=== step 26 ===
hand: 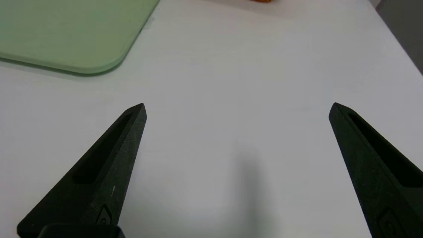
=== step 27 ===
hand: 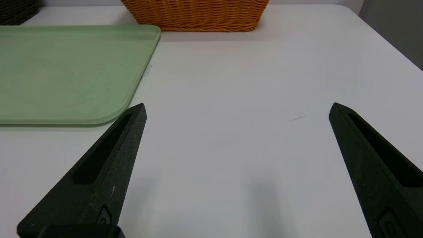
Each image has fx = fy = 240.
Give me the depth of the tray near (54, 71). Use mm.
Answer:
356
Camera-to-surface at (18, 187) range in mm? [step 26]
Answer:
164
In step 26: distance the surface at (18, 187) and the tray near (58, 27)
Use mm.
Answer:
194
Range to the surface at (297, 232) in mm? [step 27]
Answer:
177
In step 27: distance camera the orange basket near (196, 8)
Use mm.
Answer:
418
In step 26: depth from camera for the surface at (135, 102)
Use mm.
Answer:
227
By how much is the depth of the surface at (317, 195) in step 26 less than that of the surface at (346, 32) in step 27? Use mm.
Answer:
251
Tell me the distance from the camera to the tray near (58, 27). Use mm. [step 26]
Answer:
277
